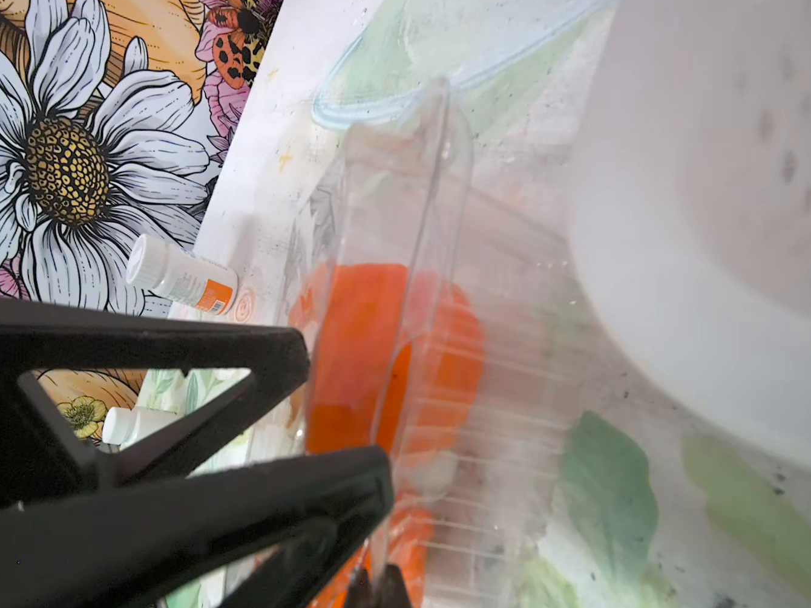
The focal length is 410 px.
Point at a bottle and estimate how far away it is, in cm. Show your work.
Position in the image: (183, 277)
Edge pixels: (173, 299), (190, 254)
Apparent size = sqrt((190 - 173)^2 + (299 - 254)^2) = 48 px
Physical size ≈ 3.8 cm
Depth = focal length * physical size / apparent size = 410 * 3.8 / 48 = 32.5 cm
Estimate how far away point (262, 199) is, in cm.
37.3
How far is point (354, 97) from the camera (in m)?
0.304
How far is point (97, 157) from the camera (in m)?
0.457
